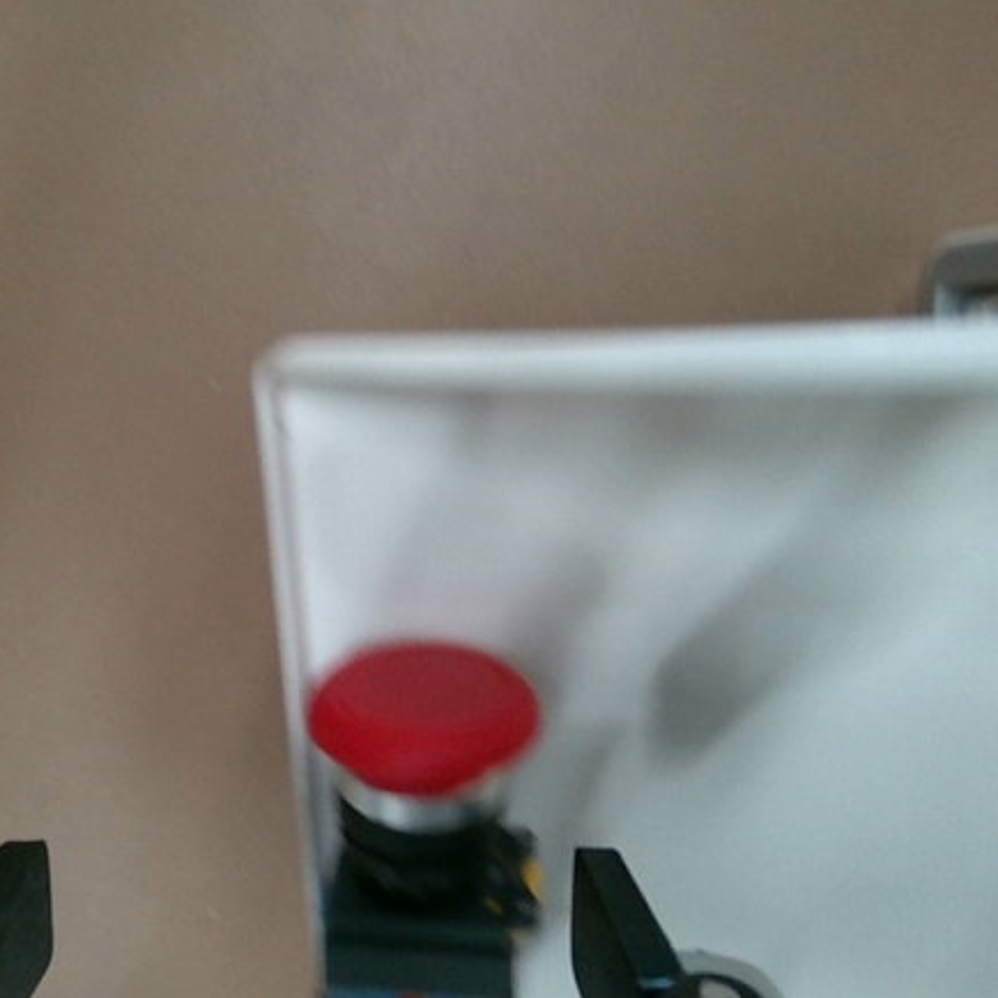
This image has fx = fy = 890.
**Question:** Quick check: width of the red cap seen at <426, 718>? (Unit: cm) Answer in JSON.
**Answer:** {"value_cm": 5.0}

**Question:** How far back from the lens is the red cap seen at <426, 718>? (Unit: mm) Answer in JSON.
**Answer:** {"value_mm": 182}

